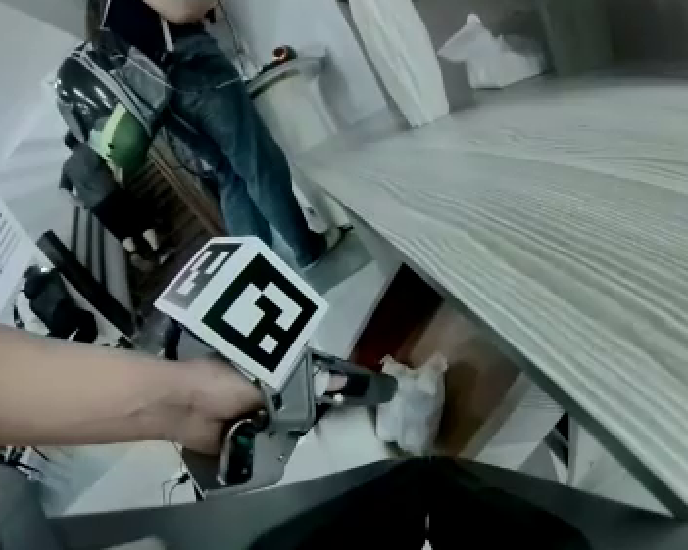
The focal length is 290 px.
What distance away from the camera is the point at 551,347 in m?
0.055

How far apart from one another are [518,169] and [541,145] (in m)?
0.034

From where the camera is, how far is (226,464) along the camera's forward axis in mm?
187

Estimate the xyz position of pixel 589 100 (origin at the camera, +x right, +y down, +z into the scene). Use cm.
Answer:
(18.1, -15.0, 16.9)

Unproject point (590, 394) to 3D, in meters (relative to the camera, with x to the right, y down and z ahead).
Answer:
(0.048, 0.024, 0.042)

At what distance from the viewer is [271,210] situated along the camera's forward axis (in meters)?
1.352

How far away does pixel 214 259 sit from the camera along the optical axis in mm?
207

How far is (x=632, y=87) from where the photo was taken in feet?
0.517

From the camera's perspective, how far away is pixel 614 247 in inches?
2.41

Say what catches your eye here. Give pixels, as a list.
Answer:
- person [183,36]

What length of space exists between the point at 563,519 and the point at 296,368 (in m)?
0.179

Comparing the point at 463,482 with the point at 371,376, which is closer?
the point at 463,482

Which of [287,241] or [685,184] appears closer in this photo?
[685,184]

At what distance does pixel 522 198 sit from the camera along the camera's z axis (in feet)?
0.352

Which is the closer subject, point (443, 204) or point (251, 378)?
point (443, 204)

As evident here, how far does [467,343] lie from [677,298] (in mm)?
223

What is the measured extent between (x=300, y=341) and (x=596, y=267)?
0.583 ft

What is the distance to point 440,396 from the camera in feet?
0.806
